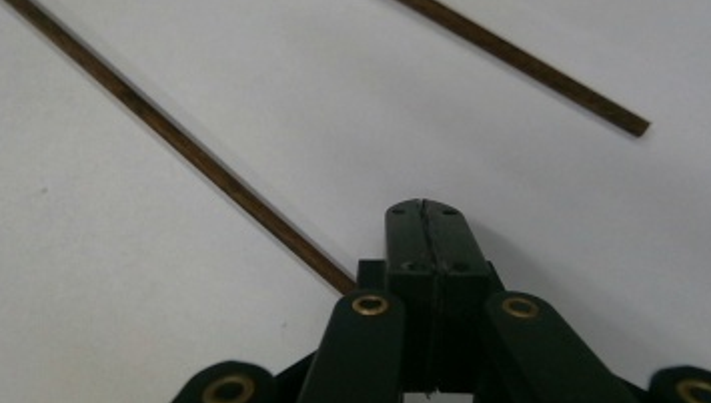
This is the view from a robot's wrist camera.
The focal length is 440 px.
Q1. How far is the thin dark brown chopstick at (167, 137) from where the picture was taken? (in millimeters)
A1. 131 mm

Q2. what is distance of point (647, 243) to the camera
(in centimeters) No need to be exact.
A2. 11 cm

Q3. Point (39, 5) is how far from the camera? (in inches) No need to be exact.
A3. 6 in

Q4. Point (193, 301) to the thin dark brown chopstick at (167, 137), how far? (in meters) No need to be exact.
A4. 0.05 m

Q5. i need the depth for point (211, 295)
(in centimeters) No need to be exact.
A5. 11 cm

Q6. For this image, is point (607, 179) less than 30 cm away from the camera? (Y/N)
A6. Y

